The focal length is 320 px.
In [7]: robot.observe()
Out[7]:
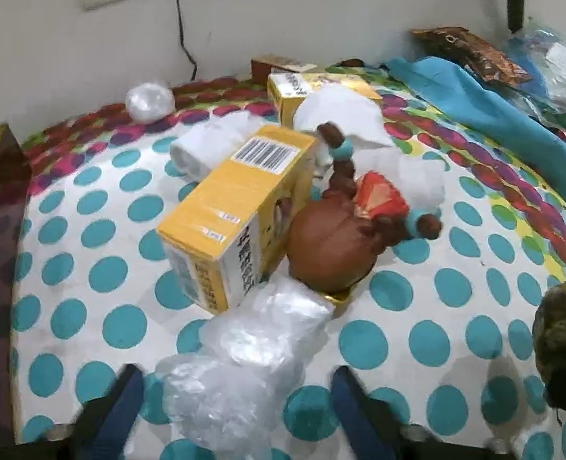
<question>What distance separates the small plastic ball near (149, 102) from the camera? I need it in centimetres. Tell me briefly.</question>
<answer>I'd say 22.1 centimetres.</answer>
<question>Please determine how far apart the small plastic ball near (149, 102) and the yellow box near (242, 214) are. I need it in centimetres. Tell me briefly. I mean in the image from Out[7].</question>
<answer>That's roughly 16.9 centimetres.</answer>
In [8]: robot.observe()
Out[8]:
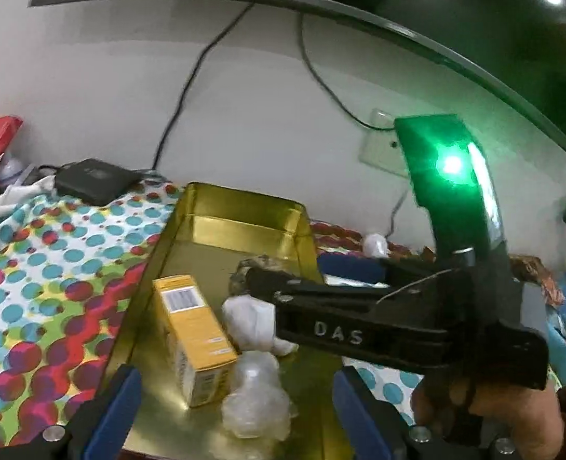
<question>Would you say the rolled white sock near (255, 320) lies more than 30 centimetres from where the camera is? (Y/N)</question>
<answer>N</answer>
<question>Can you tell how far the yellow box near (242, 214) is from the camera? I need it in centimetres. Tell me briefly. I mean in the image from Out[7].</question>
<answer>Roughly 11.3 centimetres.</answer>
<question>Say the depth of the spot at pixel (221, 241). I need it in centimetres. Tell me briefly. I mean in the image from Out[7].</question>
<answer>Depth: 10.5 centimetres.</answer>
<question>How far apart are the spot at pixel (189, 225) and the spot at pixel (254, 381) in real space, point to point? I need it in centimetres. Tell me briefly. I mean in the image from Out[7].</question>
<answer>The distance is about 5.8 centimetres.</answer>
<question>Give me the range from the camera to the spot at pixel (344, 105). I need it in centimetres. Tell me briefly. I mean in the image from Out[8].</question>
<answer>The depth is 42.8 centimetres.</answer>
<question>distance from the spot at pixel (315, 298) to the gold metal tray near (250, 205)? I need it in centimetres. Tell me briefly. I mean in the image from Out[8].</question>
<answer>27.5 centimetres</answer>
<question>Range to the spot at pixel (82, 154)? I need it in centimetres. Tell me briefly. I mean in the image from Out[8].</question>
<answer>Close to 45.5 centimetres.</answer>
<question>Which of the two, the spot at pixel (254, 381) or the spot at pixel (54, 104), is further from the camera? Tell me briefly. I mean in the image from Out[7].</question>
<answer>The spot at pixel (54, 104) is deeper.</answer>
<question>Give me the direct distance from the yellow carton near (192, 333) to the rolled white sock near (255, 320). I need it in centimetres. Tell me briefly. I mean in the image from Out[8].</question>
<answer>The distance is about 5.8 centimetres.</answer>
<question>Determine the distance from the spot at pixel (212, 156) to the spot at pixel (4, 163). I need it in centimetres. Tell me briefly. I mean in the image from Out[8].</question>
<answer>Roughly 36.6 centimetres.</answer>
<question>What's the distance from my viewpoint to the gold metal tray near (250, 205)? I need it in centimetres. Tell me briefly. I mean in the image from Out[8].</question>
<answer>That's 41.3 centimetres.</answer>
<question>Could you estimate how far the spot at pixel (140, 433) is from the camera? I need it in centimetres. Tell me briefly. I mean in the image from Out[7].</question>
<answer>It's 10.2 centimetres away.</answer>
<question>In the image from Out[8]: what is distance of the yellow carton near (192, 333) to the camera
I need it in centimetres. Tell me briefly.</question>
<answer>That's 18.7 centimetres.</answer>
